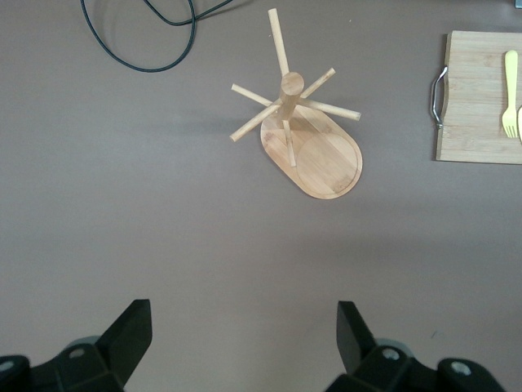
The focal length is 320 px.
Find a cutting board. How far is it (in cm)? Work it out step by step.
Position in the image: (471, 136)
Edge pixels: (479, 161), (483, 31)
Size in pixels = sqrt((483 - 479)^2 + (161 - 31)^2) = 130 px
Physical size: about 24.0 cm
Distance from the camera = focal length * physical size / size in pixels = 320 * 24.0 / 130 = 59.1 cm
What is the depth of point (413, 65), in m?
0.608
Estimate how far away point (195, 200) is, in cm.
63.6
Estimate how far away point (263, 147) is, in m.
0.618
